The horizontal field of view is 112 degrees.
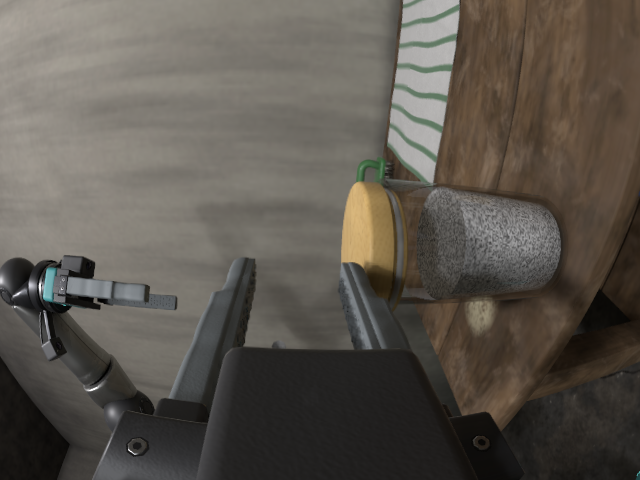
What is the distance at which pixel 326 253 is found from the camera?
97.6 centimetres

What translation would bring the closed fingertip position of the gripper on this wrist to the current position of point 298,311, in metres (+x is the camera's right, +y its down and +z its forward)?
(-0.061, 0.222, 0.910)

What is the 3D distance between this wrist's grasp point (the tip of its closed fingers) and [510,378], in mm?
279

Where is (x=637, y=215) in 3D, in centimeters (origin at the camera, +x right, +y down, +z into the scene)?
(69.5, -5.4, 47.3)

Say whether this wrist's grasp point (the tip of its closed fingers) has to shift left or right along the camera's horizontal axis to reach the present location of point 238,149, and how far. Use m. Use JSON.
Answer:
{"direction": "left", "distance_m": 0.200}

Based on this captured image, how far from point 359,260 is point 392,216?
3.6cm

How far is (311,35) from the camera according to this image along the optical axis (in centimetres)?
68.2

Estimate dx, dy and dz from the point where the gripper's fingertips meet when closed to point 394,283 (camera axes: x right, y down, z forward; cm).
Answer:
(5.6, 0.8, 2.3)

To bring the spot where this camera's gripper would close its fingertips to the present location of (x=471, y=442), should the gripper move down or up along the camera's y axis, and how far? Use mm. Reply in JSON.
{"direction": "down", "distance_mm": 23}

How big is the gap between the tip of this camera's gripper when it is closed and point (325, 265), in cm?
83.1

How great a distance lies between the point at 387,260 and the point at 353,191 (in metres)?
0.069

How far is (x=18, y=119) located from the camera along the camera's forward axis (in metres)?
0.670

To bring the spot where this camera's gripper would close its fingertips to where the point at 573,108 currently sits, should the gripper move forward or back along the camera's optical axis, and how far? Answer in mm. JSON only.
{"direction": "forward", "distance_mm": 40}

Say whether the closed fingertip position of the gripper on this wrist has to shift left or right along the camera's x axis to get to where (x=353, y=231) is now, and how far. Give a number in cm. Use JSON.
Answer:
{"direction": "right", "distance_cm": 3.5}

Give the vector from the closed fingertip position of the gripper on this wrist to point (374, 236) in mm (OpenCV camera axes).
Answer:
(42, -20, 16)

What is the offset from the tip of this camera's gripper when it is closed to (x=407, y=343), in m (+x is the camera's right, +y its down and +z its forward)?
(0.041, 0.017, -0.064)

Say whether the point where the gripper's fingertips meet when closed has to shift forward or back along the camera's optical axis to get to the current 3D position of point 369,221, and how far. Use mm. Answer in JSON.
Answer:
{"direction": "forward", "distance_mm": 19}

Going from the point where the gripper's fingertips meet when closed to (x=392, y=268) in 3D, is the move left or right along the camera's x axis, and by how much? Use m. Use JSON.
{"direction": "right", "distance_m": 0.053}

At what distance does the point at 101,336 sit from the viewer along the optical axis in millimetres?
1100

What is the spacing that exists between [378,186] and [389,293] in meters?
0.069
